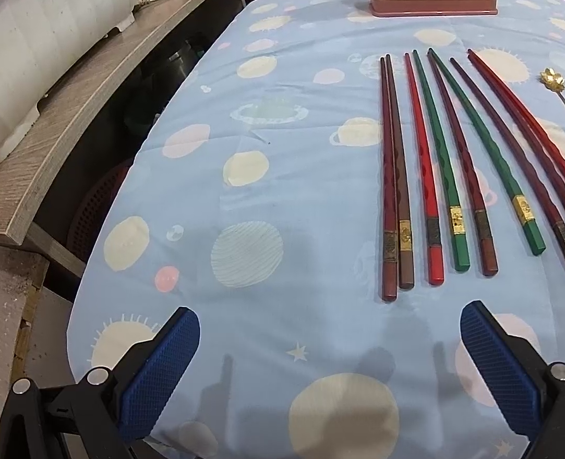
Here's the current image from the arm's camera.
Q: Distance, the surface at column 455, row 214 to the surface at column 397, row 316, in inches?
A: 2.7 in
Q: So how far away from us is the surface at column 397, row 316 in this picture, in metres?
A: 0.151 m
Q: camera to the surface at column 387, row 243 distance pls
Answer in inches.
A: 6.7 in
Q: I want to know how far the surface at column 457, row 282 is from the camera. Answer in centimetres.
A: 14.9 cm
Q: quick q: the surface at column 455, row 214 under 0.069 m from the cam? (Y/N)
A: N
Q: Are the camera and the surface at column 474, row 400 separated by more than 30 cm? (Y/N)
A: N
